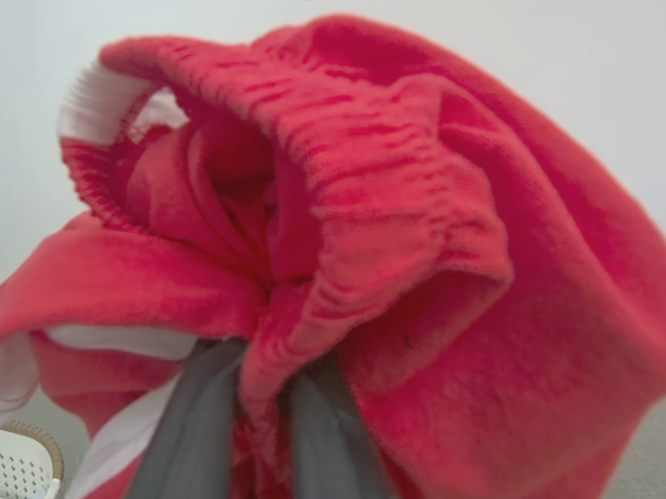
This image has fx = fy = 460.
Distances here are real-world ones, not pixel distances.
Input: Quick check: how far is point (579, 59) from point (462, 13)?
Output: About 6.3 inches.
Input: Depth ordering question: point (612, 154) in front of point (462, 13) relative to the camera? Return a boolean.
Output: False
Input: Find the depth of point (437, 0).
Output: About 22.3 inches.
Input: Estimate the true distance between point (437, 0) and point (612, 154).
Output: About 12.6 inches.
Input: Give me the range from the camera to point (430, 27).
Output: About 22.7 inches.
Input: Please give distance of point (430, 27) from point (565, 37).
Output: About 6.6 inches.
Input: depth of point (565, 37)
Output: About 23.2 inches.
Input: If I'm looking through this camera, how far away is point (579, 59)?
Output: About 23.7 inches.
